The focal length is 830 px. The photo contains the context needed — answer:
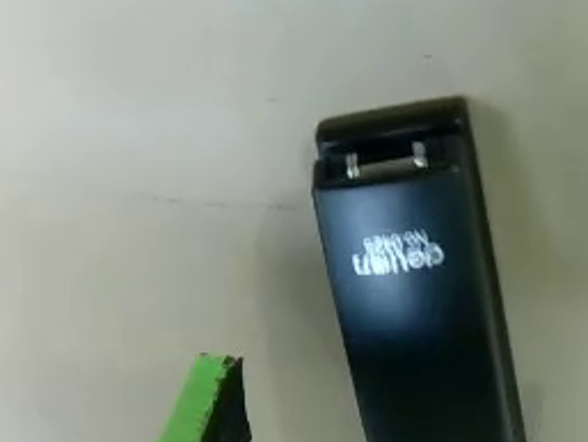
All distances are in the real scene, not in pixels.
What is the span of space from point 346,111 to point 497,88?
0.032 meters

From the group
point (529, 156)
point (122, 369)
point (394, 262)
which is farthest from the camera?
point (122, 369)

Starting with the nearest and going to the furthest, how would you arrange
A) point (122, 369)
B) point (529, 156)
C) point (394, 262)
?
point (394, 262)
point (529, 156)
point (122, 369)

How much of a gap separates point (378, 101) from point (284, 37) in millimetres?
24

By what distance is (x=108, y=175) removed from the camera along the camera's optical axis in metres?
0.193

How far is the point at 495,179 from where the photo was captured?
0.561 ft

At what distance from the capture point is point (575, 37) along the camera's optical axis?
15.6 centimetres

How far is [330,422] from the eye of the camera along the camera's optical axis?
0.689ft

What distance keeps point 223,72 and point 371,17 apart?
0.034 metres

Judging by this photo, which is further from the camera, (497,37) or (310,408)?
(310,408)

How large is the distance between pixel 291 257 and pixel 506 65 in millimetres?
66

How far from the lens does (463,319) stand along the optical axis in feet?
0.436

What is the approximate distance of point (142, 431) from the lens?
0.226 metres

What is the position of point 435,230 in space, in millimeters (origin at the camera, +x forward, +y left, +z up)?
(127, -22, -2)

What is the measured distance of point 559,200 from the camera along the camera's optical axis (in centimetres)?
17.1

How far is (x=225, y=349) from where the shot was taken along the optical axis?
207 millimetres

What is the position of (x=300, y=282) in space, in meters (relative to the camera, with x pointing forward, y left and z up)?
(0.193, -0.001, -0.014)

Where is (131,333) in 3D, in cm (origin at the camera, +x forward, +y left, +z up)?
(21.1, 4.2, -2.9)

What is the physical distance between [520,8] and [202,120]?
0.238ft

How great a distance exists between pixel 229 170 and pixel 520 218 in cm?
6.5

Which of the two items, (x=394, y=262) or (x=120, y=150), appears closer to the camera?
(x=394, y=262)

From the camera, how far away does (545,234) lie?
175 mm

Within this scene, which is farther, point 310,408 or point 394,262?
point 310,408
